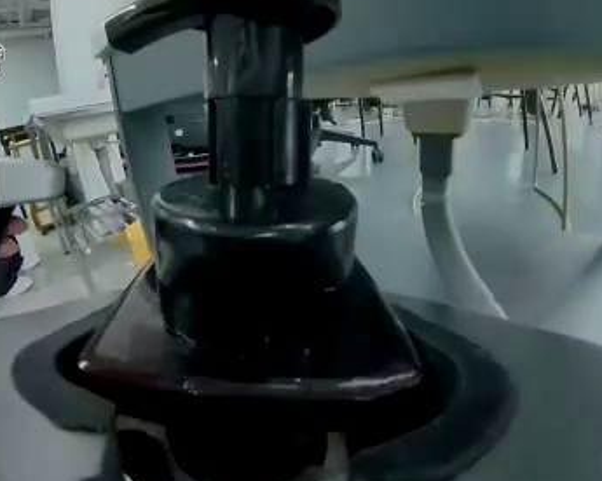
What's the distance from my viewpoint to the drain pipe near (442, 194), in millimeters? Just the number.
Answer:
289
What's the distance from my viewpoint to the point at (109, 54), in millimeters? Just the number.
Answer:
203
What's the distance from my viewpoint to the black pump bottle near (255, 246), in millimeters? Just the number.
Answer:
61
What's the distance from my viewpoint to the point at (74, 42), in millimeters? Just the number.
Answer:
841
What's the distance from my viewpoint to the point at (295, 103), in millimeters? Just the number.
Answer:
64
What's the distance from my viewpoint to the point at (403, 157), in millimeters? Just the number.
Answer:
1266
